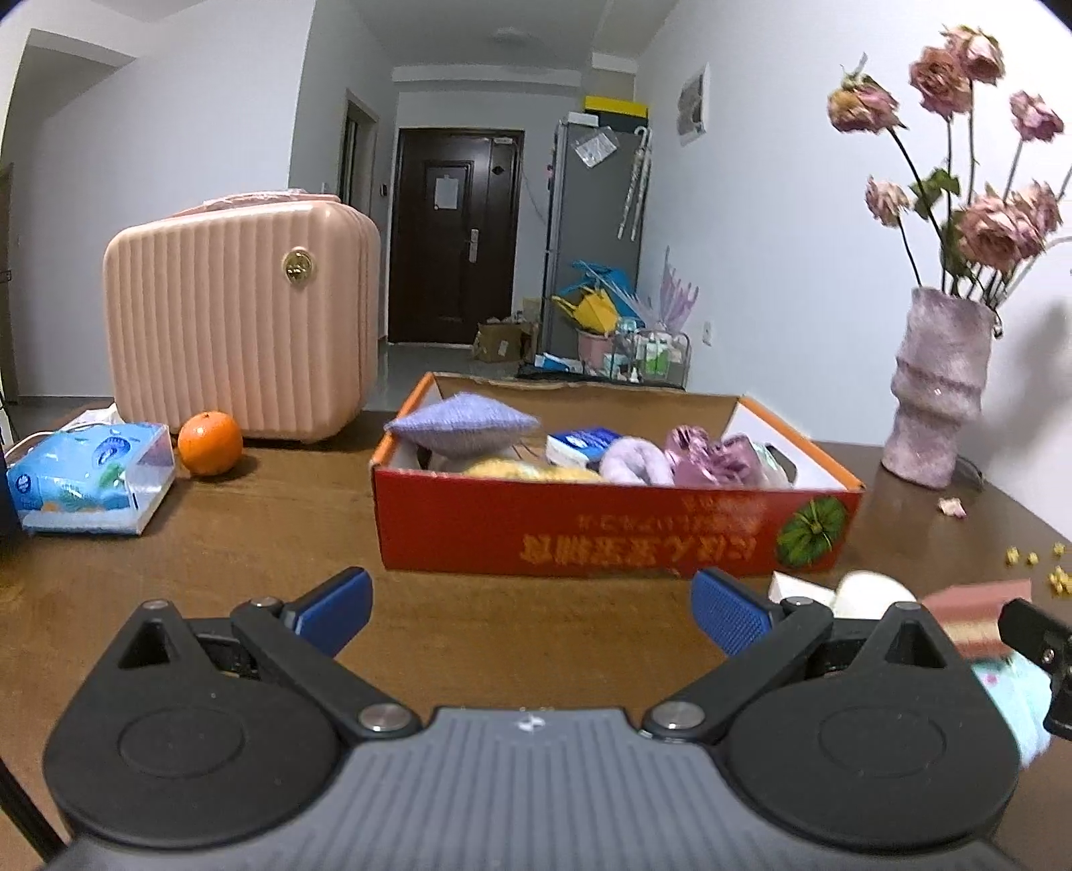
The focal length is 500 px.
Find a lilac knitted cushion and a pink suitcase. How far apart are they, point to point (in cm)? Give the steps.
Lilac knitted cushion: pixel (467, 425), depth: about 31.6 cm
Pink suitcase: pixel (240, 307), depth: about 39.9 cm
Difference in the image plane: about 26.1 cm
Depth difference = 39.9 - 31.6 = 8.3 cm
Distance = sqrt(difference in the image plane^2 + depth difference^2) = sqrt(26.1^2 + 8.3^2) = 27.4 cm
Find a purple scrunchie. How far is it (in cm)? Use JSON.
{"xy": [694, 467], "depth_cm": 33.9}
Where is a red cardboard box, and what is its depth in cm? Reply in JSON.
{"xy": [437, 521], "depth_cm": 28.8}
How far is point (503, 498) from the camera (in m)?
0.283
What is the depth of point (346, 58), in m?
2.417
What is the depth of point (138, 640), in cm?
6.8
